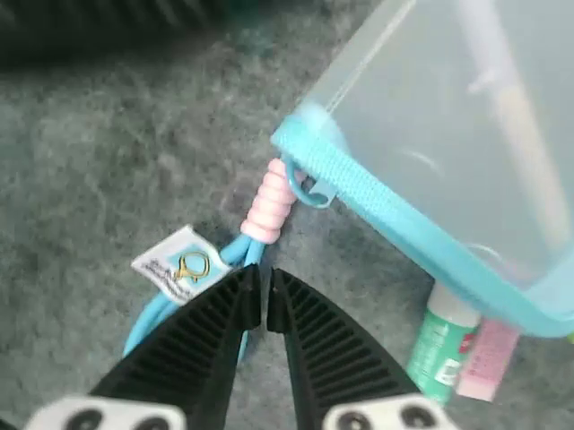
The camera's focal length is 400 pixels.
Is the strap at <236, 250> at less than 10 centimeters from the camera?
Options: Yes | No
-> No
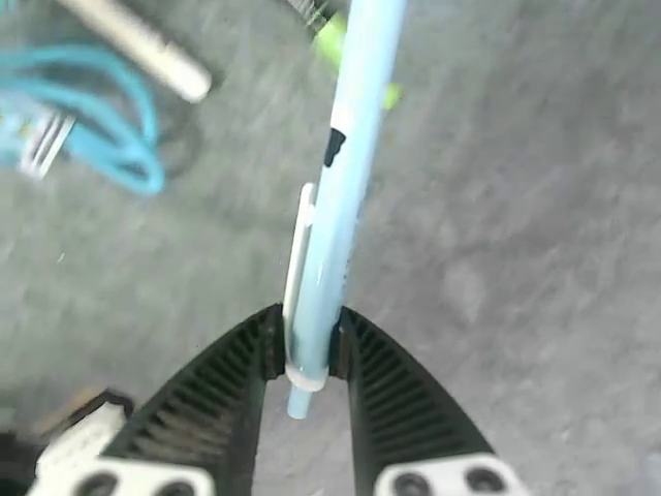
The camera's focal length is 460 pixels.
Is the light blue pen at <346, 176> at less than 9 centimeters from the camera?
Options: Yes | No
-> No
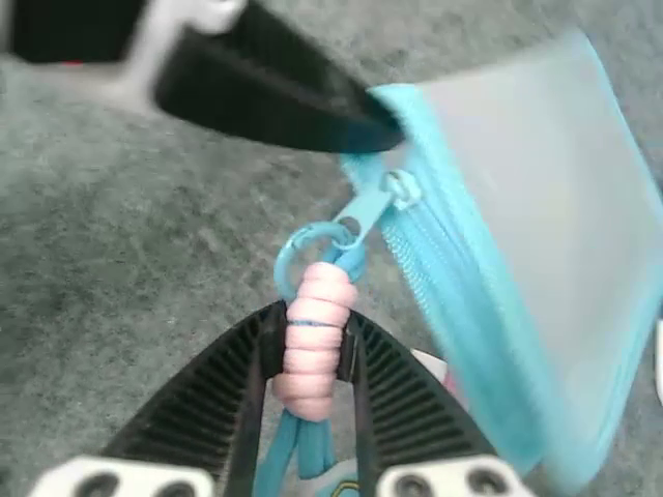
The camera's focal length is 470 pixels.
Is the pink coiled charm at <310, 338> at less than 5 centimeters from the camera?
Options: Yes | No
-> No
